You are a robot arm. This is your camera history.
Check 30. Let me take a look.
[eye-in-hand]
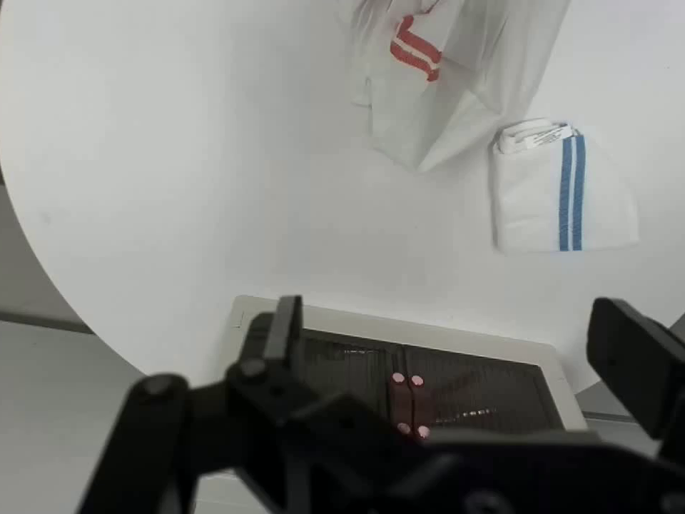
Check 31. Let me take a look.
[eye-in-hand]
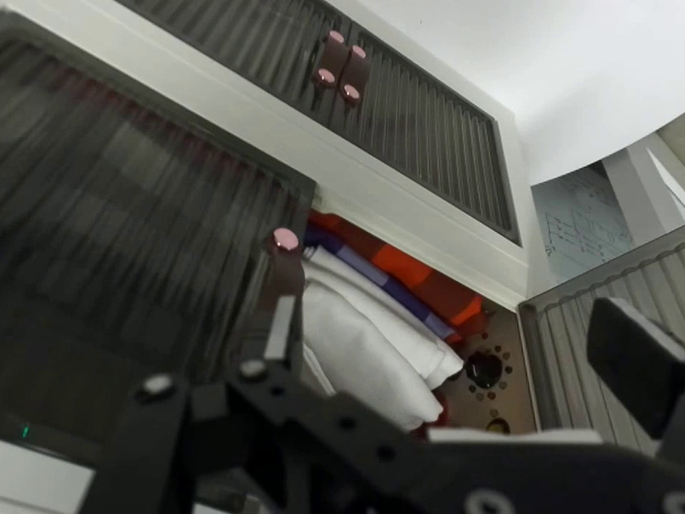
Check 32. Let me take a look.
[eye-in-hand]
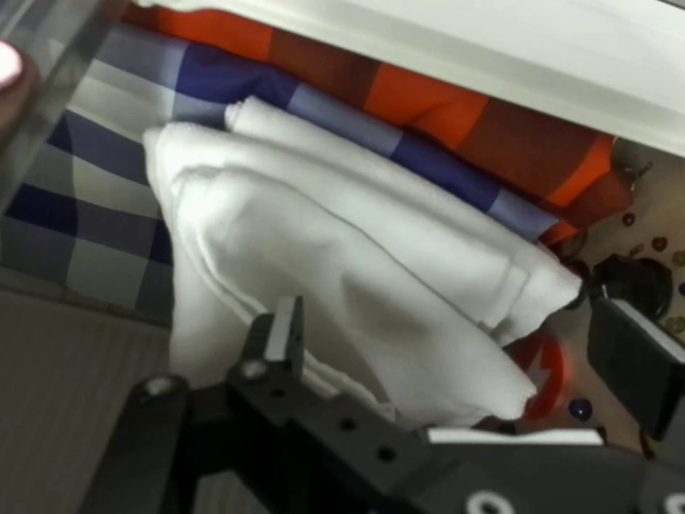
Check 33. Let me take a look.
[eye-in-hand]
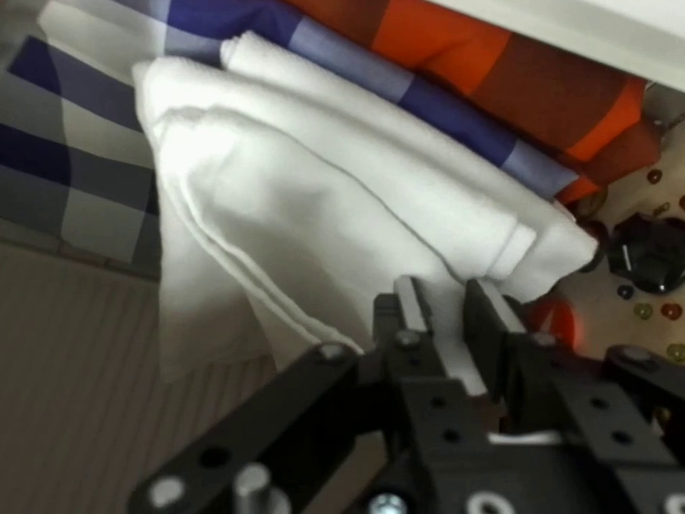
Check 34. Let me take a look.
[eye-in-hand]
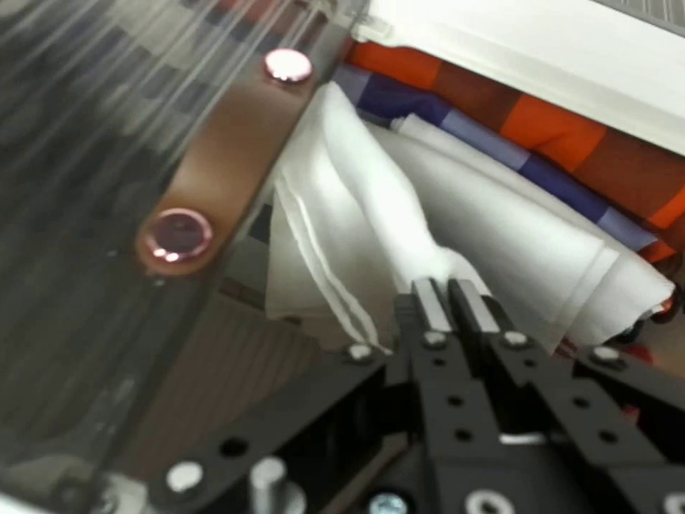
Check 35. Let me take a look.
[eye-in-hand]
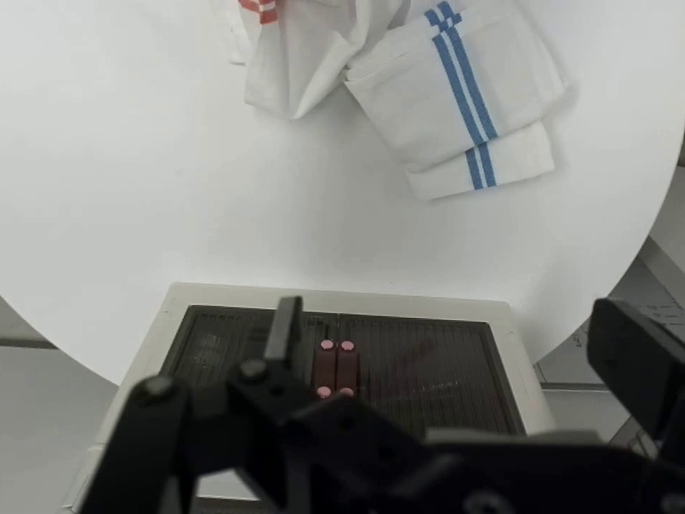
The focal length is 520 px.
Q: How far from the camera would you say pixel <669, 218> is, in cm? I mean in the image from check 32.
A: 19.1 centimetres.
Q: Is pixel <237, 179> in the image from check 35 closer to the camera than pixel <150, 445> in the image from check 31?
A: No.
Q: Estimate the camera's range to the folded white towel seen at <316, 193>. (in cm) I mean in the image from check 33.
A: 17.1 centimetres.
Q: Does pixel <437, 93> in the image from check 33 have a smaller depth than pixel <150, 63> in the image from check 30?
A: Yes.
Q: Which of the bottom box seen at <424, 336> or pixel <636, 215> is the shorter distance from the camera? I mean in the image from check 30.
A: Pixel <636, 215>.
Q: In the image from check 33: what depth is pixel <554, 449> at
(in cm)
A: 9.4 centimetres.
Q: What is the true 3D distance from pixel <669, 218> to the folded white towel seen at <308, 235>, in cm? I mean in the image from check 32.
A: 13.1 centimetres.
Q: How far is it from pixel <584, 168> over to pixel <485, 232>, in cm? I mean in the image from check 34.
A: 6.3 centimetres.
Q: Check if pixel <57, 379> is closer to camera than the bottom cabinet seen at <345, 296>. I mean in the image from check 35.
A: No.
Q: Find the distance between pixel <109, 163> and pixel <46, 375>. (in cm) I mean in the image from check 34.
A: 6.3 centimetres.
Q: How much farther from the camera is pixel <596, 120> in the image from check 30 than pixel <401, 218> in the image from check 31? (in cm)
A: 21.5 centimetres.
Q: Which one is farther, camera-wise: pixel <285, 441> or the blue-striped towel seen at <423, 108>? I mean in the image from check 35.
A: The blue-striped towel seen at <423, 108>.
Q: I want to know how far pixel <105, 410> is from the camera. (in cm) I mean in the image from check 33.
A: 35.4 centimetres.
